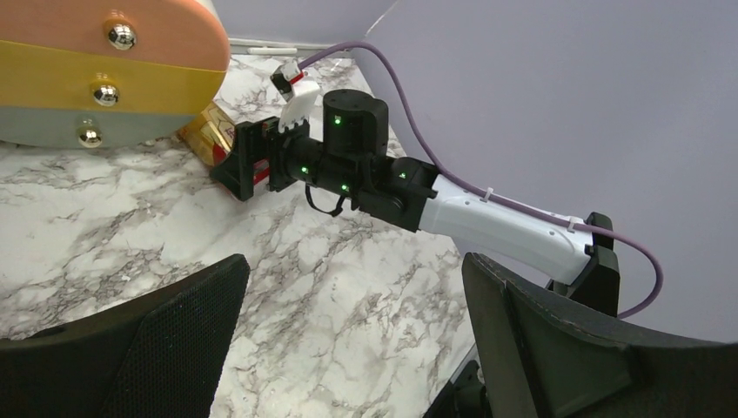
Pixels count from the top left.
> closer to camera: the point at (644, 245) or the point at (327, 67)?
The point at (644, 245)
> closer to camera: the point at (214, 161) or the point at (26, 282)?
The point at (26, 282)
> closer to camera: the point at (618, 329) or the point at (504, 122)?
The point at (618, 329)
> Estimate the distance between the camera and the point at (533, 380). [centimetres]
8.8cm
